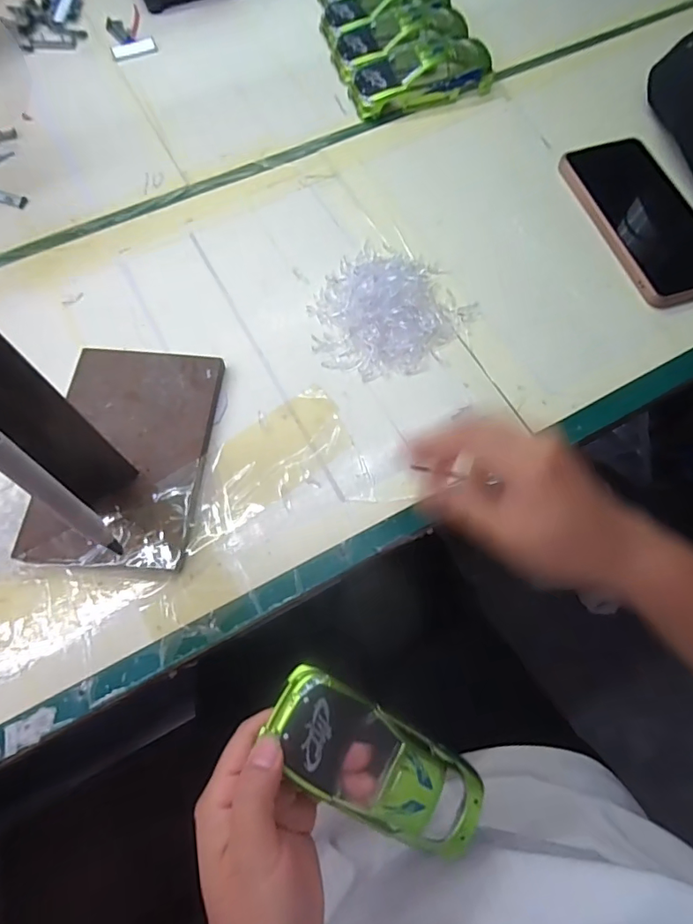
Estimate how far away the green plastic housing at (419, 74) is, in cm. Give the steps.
Edge pixels: (347, 92), (491, 57)
Physical size: about 13.6 cm
Size in pixels = sqrt((491 - 347)^2 + (92 - 57)^2) = 148 px
Focal length: about 500 px
Distance from the camera = focal length * physical size / size in pixels = 500 * 13.6 / 148 = 45.9 cm
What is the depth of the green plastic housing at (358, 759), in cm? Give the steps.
Edge pixels: (274, 706), (475, 832)
Physical size: about 12.4 cm
Size in pixels = sqrt((475 - 274)^2 + (832 - 706)^2) = 237 px
Distance from the camera = focal length * physical size / size in pixels = 500 * 12.4 / 237 = 26.2 cm
